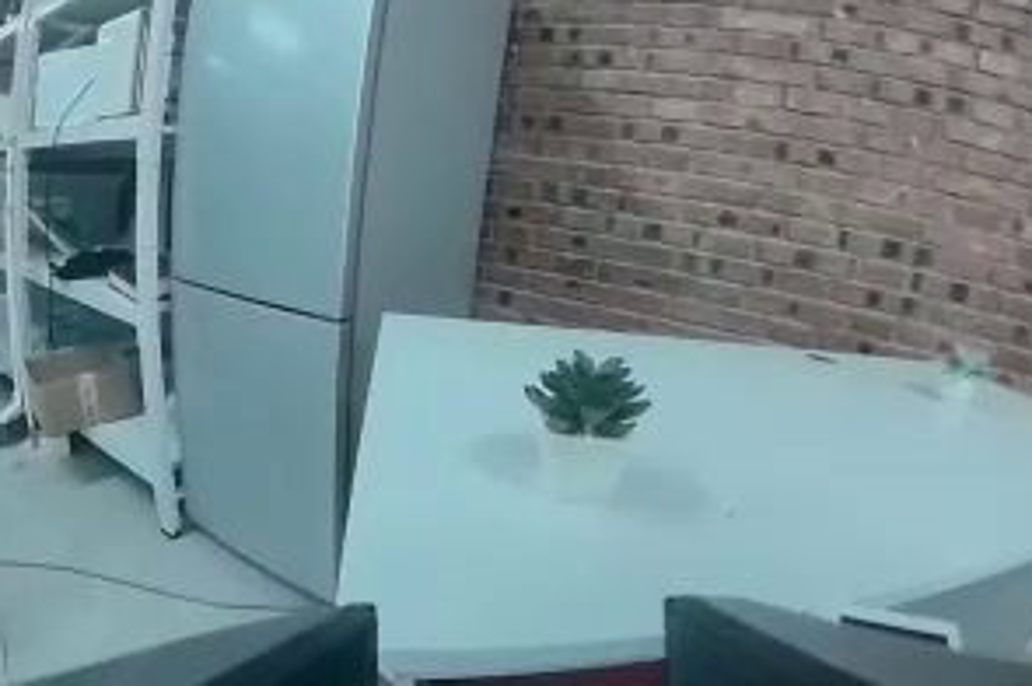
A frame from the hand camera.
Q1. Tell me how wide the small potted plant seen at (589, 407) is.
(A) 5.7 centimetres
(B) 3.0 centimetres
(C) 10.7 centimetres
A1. A

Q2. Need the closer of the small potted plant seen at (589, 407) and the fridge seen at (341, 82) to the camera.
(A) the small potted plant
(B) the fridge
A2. A

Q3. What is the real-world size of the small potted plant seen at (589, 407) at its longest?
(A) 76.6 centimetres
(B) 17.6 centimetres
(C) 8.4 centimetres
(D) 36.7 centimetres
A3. C

